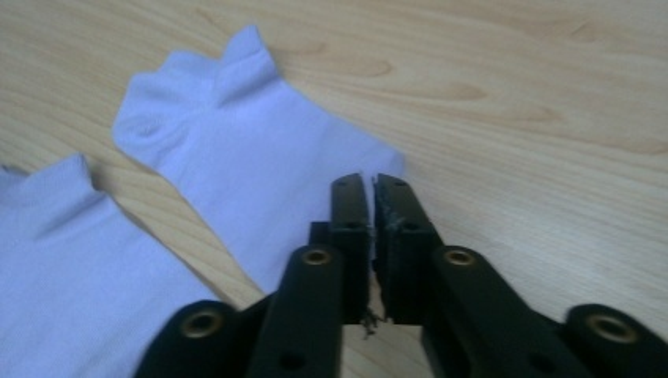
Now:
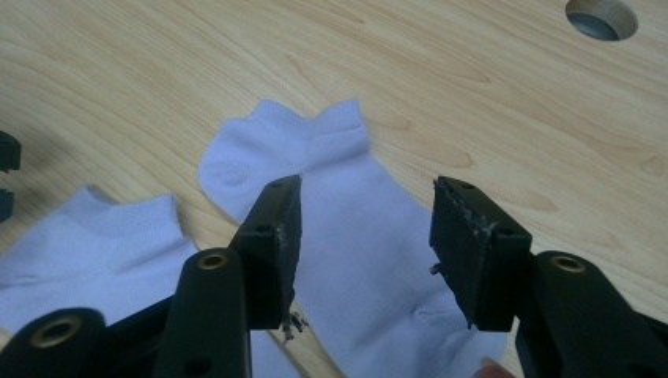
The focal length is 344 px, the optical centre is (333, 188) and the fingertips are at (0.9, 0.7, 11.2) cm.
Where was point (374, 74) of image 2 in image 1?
[283, 7]
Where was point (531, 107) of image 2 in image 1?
[450, 4]
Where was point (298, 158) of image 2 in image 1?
[206, 97]
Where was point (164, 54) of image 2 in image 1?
[76, 33]
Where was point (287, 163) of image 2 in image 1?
[197, 103]
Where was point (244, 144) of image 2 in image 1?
[155, 95]
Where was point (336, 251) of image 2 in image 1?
[253, 177]
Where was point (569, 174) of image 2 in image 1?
[495, 59]
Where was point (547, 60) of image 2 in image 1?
out of view
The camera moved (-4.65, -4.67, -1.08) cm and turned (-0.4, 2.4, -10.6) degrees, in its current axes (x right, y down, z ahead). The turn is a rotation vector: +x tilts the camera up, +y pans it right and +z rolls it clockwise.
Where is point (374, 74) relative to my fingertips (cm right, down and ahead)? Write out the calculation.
Match in image 1: (283, 7)
Lens distortion: small
Corrected for the turn = (283, 7) rotated by (0.4, -2.4, 10.6) degrees = (303, -4)
Disparity in y = -4 − 74 = -78 px
Pixels from centre = -4 − 188 = -192 px
Depth = (focal length × move down − pixels from centre × move ahead) ÷ disparity = (344 × (-4.67) − (-192) × (-1.08)) ÷ (-78) = (-1606.48 − 207.36) ÷ (-78) = -1813.84 ÷ (-78) = 23.3 cm
Right of the camera = (x − centre x) × depth ÷ focal length = (374 − 333) × 23.3 ÷ 344 = 2.8 cm
Down from the camera = (y − centre y) × depth ÷ focal length = (74 − 188) × 23.3 ÷ 344 = -7.7 cm
From the fingertips = (right, down, depth) − fingertips = (2.8, -7.7, 23.3) − (0.9, 0.7, 11.2) = (1.9, -8.4, 12.1) cm
Is that point where the fingertips would close? no
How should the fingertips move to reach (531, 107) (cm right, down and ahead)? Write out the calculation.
Match in image 1: (450, 4)
Lens distortion: small
Corrected for the turn = (450, 4) rotated by (0.4, -2.4, 10.6) degrees = (466, 27)
Disparity in y = 27 − 107 = -80 px
Pixels from centre = 27 − 188 = -161 px
Depth = (focal length × move down − pixels from centre × move ahead) ÷ disparity = (344 × (-4.67) − (-161) × (-1.08)) ÷ (-80) = (-1606.48 − 173.88) ÷ (-80) = -1780.36 ÷ (-80) = 22.3 cm
Right of the camera = (x − centre x) × depth ÷ focal length = (531 − 333) × 22.3 ÷ 344 = 12.8 cm
Down from the camera = (y − centre y) × depth ÷ focal length = (107 − 188) × 22.3 ÷ 344 = -5.3 cm
From the fingertips = (right, down, depth) − fingertips = (12.8, -5.3, 22.3) − (0.9, 0.7, 11.2) = (11.9, -6.0, 11.1) cm
Is that point where the fingertips would close? no
